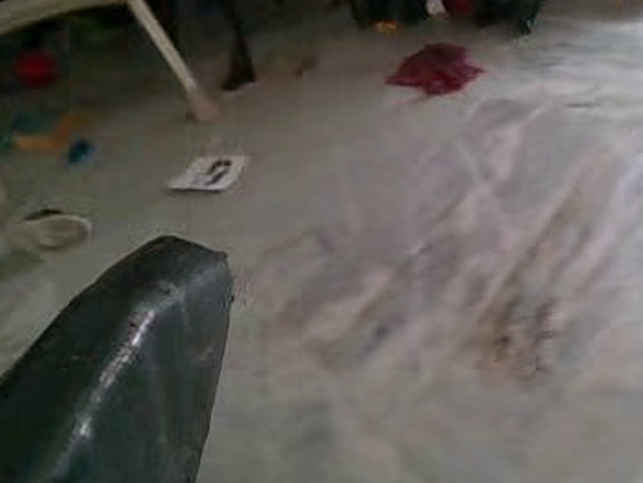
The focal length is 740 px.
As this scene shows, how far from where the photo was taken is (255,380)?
1.135 metres

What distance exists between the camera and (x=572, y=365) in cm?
101.2

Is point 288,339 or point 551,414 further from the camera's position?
point 288,339

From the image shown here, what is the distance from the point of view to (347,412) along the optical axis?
3.431ft

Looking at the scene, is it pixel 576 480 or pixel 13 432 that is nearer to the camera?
pixel 13 432

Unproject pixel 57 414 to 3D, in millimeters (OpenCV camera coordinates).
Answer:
(-21, 14, 65)

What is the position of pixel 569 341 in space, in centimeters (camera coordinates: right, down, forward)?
(35.9, 14.6, 104.4)

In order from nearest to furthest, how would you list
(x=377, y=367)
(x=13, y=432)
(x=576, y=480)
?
(x=13, y=432) → (x=576, y=480) → (x=377, y=367)

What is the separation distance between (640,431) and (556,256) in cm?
34.8

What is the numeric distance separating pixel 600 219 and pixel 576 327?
251 mm

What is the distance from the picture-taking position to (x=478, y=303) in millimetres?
1141

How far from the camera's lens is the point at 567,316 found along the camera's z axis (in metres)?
1.080

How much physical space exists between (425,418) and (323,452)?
144 millimetres

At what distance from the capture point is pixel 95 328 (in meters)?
0.075

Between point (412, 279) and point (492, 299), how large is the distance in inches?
5.64

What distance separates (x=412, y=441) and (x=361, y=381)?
13.1 centimetres

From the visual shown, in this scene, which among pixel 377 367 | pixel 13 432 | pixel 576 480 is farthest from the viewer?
pixel 377 367

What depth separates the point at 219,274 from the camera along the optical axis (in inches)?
3.86

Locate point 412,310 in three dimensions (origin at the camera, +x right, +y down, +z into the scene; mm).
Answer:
(145, 109, 1165)

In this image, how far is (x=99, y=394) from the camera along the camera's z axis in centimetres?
6.8

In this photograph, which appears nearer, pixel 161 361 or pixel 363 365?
pixel 161 361

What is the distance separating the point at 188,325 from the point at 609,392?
984mm

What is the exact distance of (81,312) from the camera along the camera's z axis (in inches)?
3.08
